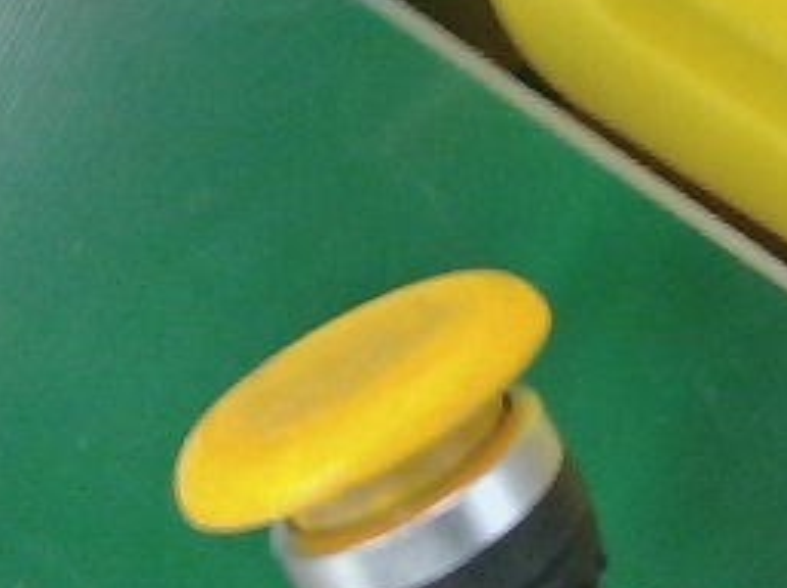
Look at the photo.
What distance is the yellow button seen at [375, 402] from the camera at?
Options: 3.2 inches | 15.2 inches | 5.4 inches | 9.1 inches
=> 5.4 inches
